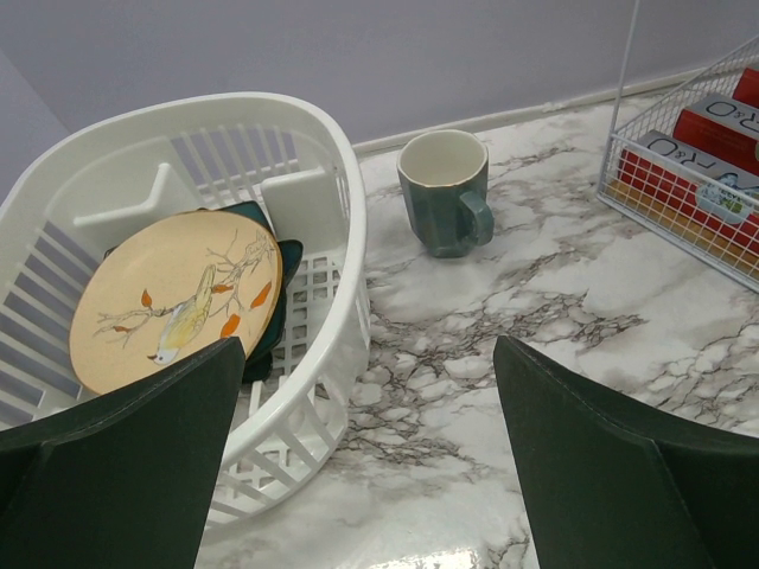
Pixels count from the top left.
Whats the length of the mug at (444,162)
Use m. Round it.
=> approximately 0.13 meters
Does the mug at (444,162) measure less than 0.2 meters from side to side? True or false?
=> true
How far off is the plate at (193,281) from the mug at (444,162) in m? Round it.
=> approximately 0.27 meters
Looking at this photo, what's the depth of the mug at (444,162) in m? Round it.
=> approximately 0.45 meters
